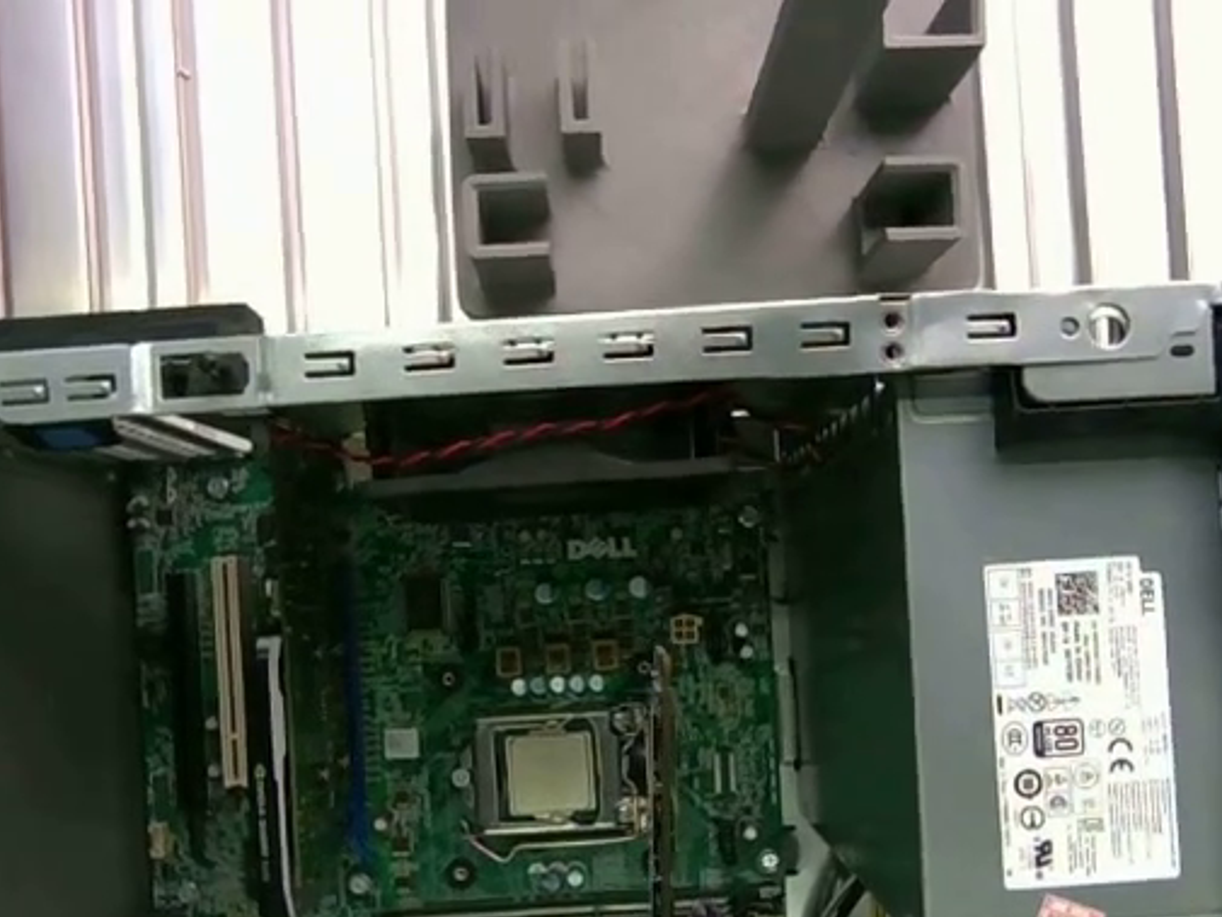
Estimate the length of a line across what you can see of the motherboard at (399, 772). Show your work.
Actual span ≈ 24.3 cm
Opposite edges: (147, 783), (778, 756)
Apparent span = √((778 − 147)² + (783 − 756)²) = 632 px
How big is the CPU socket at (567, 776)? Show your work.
Actual span ≈ 5.5 cm
Opposite edges: (475, 776), (620, 776)
Apparent span = 620 − 475 = 145 px
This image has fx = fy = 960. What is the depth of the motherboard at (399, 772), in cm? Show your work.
Depth = focal length × actual span ÷ apparent span = 960 × 24.3 ÷ 632 = 36.9 cm
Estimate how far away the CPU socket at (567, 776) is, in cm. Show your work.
Depth = focal length × actual span ÷ apparent span = 960 × 5.5 ÷ 145 = 36.4 cm
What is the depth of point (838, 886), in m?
0.369
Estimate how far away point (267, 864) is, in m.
0.298
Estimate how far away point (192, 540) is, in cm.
36.8
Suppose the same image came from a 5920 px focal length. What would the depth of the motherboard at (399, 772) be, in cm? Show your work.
Depth = focal length × actual span ÷ apparent span = 5920 × 24.3 ÷ 632 = 227.6 cm
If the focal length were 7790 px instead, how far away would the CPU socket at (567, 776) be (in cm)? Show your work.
Depth = focal length × actual span ÷ apparent span = 7790 × 5.5 ÷ 145 = 295.5 cm
